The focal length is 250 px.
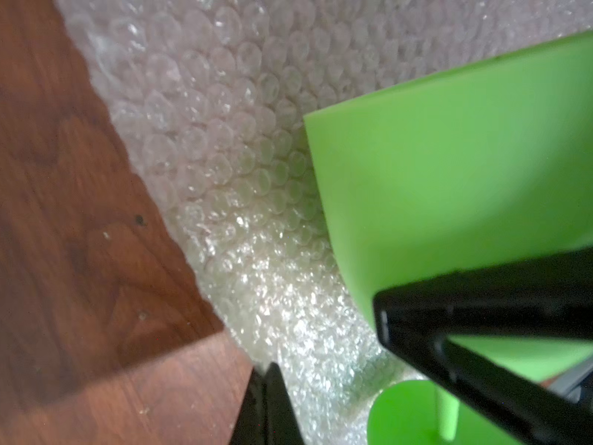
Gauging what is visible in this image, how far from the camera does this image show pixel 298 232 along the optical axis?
110 mm

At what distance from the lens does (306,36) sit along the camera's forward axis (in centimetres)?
8.5

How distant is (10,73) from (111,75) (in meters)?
0.025

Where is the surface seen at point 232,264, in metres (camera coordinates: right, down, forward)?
(-0.026, 0.016, 0.098)

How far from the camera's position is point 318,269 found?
0.119m

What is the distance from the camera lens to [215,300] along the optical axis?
0.099 metres

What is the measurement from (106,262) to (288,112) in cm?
8.1

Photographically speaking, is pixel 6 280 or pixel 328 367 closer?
pixel 6 280

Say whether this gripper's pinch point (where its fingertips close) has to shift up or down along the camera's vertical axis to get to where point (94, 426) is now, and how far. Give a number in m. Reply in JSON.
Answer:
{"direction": "down", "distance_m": 0.023}

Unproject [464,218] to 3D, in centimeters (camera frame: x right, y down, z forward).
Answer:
(3.8, -0.1, 6.2)

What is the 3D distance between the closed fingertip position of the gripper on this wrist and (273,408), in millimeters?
25

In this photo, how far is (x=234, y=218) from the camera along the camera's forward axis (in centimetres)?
9.4

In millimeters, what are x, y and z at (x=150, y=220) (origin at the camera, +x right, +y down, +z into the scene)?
(-52, -1, 84)

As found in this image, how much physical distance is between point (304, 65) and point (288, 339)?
0.106m

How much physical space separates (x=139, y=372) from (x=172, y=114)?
0.093 meters

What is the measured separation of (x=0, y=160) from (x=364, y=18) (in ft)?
0.407

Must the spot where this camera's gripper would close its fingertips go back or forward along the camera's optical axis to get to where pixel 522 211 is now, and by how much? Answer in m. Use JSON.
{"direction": "back", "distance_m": 0.035}

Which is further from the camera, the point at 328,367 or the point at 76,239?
the point at 328,367

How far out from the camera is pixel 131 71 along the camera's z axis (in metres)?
0.071

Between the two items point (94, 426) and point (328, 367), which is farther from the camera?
point (328, 367)

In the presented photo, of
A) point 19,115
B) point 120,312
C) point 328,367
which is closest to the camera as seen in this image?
point 19,115

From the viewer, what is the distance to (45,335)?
7.6cm

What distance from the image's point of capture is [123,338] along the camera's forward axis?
87 millimetres

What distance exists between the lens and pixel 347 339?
0.134 metres

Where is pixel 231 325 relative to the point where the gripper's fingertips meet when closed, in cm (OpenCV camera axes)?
(-1.8, -1.1, 1.1)

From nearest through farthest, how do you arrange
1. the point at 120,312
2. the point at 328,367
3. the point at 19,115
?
the point at 19,115 < the point at 120,312 < the point at 328,367

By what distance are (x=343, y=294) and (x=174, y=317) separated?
8.0 centimetres
